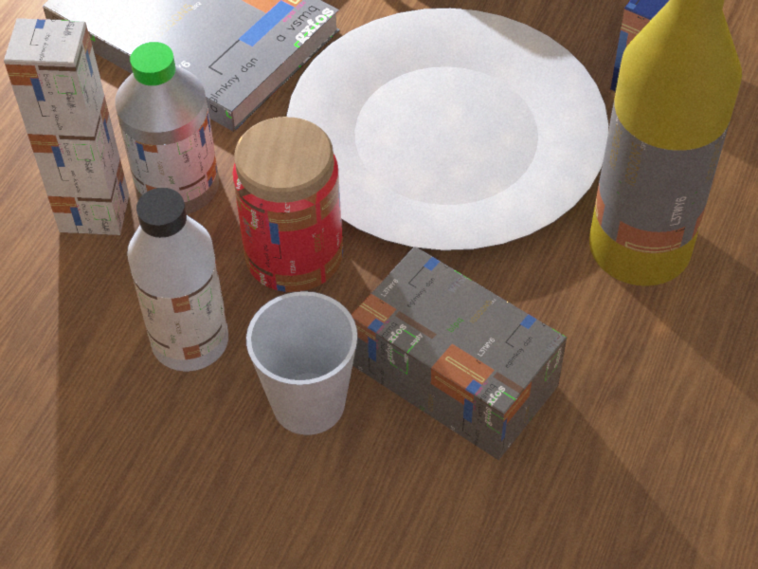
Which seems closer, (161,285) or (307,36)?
(161,285)

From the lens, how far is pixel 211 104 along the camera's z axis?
110.2 cm

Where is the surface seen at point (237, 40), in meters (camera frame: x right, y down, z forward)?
(-0.115, -0.198, 1.137)

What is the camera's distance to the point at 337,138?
1094 millimetres

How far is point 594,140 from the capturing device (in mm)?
1079

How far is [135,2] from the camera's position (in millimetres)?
1164

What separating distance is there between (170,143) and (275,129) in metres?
0.09

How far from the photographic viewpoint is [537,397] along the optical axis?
939 millimetres

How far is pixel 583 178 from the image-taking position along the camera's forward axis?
1.06 meters

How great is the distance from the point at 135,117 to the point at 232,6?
0.21 metres

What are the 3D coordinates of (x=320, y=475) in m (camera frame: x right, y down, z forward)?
(-0.039, 0.127, 0.934)

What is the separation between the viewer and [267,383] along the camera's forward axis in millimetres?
896

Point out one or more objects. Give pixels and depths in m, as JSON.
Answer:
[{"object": "book", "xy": [211, 42], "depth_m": 1.136}, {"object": "bottle", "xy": [167, 127], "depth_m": 0.985}]

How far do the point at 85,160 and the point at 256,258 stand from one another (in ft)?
0.45

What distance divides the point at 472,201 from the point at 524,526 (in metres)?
0.27

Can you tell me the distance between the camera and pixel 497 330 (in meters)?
0.92

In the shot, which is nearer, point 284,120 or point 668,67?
point 668,67

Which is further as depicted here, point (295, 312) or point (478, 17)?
point (478, 17)
